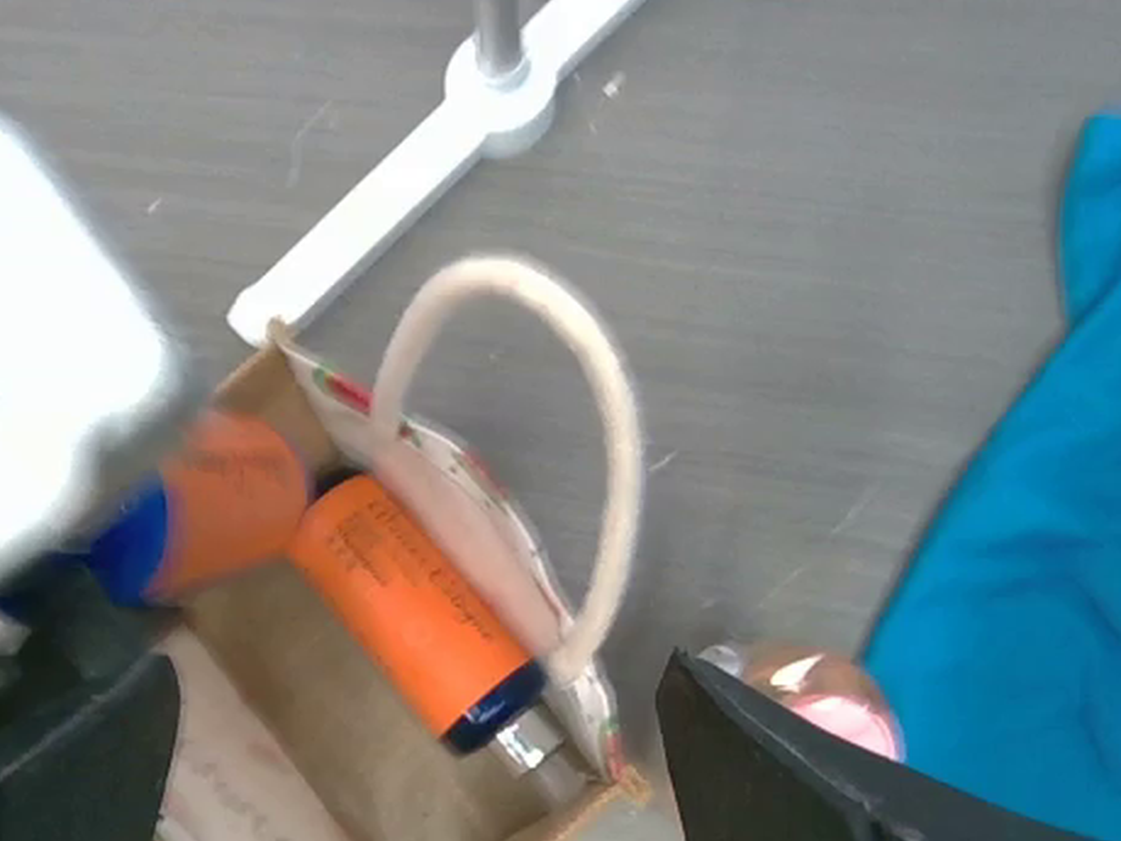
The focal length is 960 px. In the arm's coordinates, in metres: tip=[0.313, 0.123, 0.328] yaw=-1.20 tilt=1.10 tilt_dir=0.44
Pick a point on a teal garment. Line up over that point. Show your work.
Teal garment: pixel (1044, 647)
Going straight down, the gripper lands at: (522, 738)
Gap right in the image ≈ 0.230 m
Gap up in the image ≈ 0.037 m
Image right, in the arm's axes = (cos(yaw), sin(yaw)) = (cos(-1.20), sin(-1.20)) = (0.362, -0.932)
Image up, in the arm's axes = (-sin(yaw), cos(yaw)) = (0.932, 0.362)
Move = gap right · image right + gap up · image up = 0.230 · (0.362, -0.932) + 0.037 · (0.932, 0.362) = (0.118, -0.201) m
Target = tip + move = (0.313, 0.123) + (0.118, -0.201) = (0.431, -0.078) m
Length of the move = √(0.118² + (-0.201)²) = 0.233 m
Lined up before moving (within 0.02 m)? 0.233 ≥ 0.02, so no
